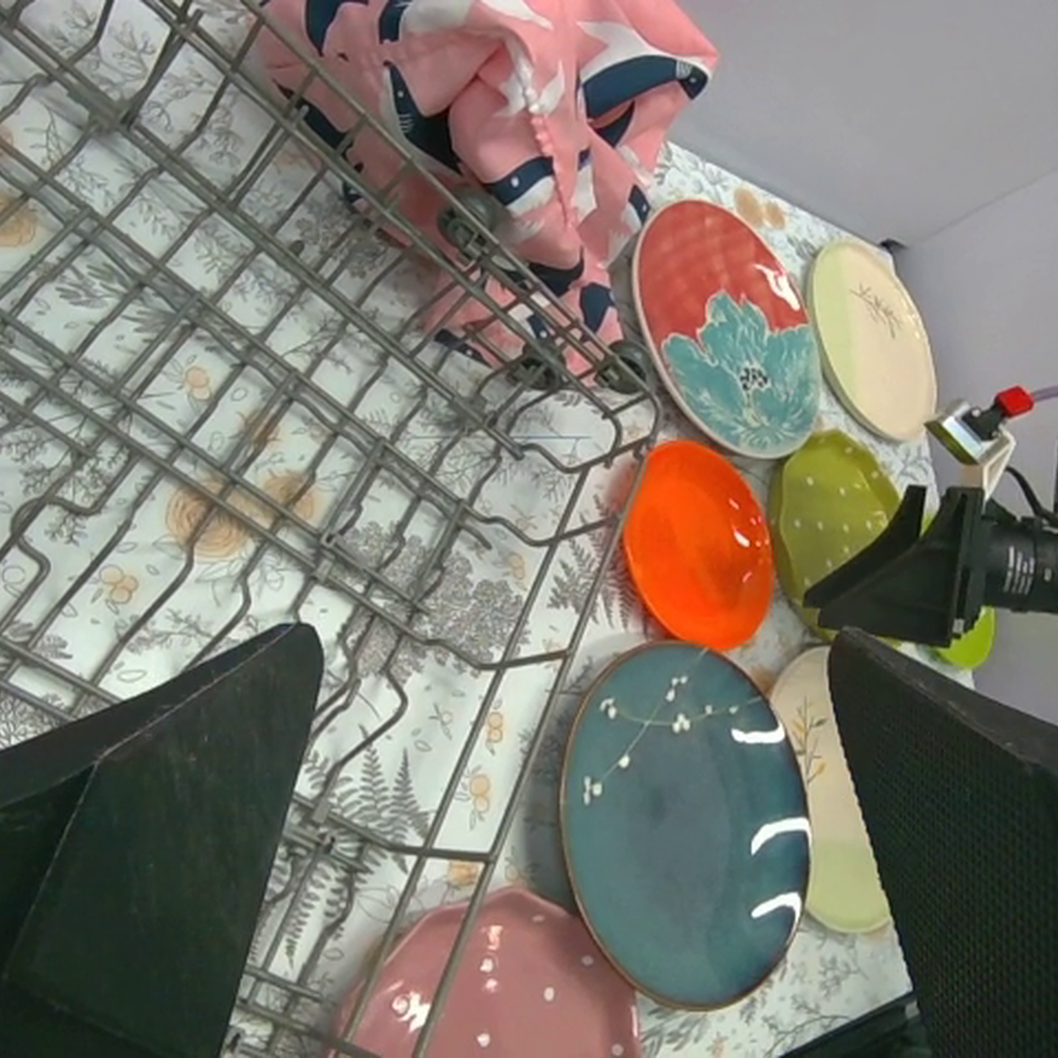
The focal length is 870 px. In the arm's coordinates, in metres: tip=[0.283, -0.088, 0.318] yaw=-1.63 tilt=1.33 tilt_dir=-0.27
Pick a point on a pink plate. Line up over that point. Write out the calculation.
Pink plate: pixel (536, 992)
Going straight down, the gripper lands at: (117, 772)
Offset right in the image ≈ 0.223 m
Offset up in the image ≈ -0.096 m
Image right, in the arm's axes = (cos(yaw), sin(yaw)) = (cos(-1.63), sin(-1.63)) = (-0.059, -0.998)
Image up, in the arm's axes = (-sin(yaw), cos(yaw)) = (0.998, -0.059)
Move = offset right × image right + offset up × image up = 0.223 × (-0.059, -0.998) + (-0.096) × (0.998, -0.059) = (-0.109, -0.217) m
Goal = tip + move = (0.283, -0.088) + (-0.109, -0.217) = (0.174, -0.305) m
Distance to move = √((-0.109)² + (-0.217)²) = 0.243 m
Lined up before moving (within 0.02 m)? 0.243 ≥ 0.02, so no
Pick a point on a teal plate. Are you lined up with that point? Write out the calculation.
Teal plate: pixel (684, 803)
Going straight down, the gripper lands at: (117, 772)
Offset right in the image ≈ 0.328 m
Offset up in the image ≈ 0.005 m (measured parallel to the ground, though from here the point appears below the landing spot)
Image right, in the arm's axes = (cos(yaw), sin(yaw)) = (cos(-1.63), sin(-1.63)) = (-0.059, -0.998)
Image up, in the arm's axes = (-sin(yaw), cos(yaw)) = (0.998, -0.059)
Move = offset right × image right + offset up × image up = 0.328 × (-0.059, -0.998) + 0.005 × (0.998, -0.059) = (-0.014, -0.328) m
Goal = tip + move = (0.283, -0.088) + (-0.014, -0.328) = (0.269, -0.416) m
Distance to move = √((-0.014)² + (-0.328)²) = 0.328 m
Lined up (within 0.02 m)? 0.328 ≥ 0.02, so no
